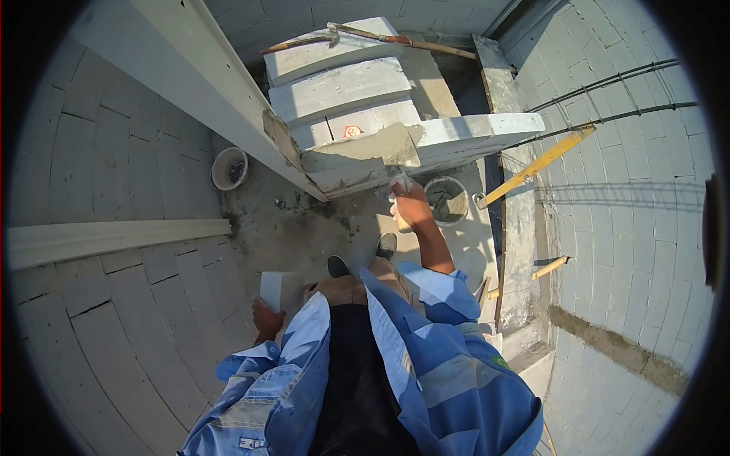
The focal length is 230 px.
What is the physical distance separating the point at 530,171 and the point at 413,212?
2.729ft

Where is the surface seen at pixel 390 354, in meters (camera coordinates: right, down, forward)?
(0.035, 0.161, 0.276)

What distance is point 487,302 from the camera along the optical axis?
4.761ft

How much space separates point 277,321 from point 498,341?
63.87 inches

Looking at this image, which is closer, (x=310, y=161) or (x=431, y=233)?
(x=431, y=233)

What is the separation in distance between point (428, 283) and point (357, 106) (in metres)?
0.808

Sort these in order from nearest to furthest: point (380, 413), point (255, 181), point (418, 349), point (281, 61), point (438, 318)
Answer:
point (380, 413) < point (418, 349) < point (438, 318) < point (281, 61) < point (255, 181)

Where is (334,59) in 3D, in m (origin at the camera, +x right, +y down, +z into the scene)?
(-0.123, -0.717, 0.769)

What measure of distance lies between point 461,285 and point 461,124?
1.578 feet

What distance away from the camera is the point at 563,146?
2.077ft

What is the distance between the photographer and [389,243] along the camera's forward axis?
136.3 centimetres

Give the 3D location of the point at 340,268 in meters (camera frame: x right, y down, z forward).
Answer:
(-0.134, 0.211, 1.345)

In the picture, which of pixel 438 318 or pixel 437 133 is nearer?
pixel 438 318

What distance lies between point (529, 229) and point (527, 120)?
1.009 m

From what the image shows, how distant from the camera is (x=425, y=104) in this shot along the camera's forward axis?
134.7cm

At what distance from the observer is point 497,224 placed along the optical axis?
2.442 meters

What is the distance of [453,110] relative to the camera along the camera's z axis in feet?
4.413

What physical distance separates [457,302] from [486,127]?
55.8 centimetres

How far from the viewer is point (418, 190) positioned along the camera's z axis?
474 millimetres

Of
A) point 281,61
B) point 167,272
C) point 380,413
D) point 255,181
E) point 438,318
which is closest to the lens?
point 380,413

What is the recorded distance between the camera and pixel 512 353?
1.743 m

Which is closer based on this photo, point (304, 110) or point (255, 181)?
point (304, 110)

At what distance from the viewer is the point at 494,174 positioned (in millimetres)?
2394
